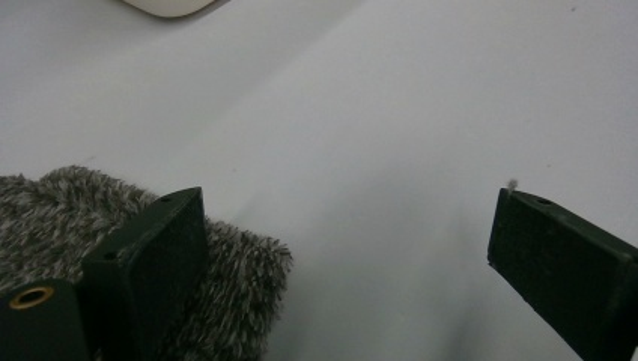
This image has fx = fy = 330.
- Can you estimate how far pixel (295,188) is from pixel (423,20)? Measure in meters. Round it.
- 0.14 m
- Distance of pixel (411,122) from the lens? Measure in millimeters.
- 157 mm
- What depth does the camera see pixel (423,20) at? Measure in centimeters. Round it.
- 20 cm
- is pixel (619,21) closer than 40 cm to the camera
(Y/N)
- Y
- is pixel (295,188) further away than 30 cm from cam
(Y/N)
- N
